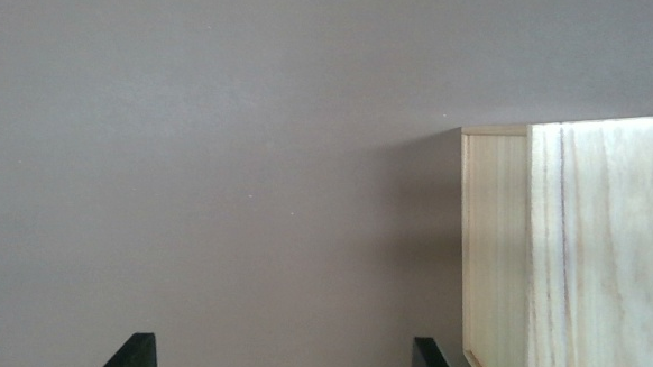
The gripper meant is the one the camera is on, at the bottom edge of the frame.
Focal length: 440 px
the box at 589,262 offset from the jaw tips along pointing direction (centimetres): 26.3
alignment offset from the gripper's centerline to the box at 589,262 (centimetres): right by 28.5, then down by 2.5
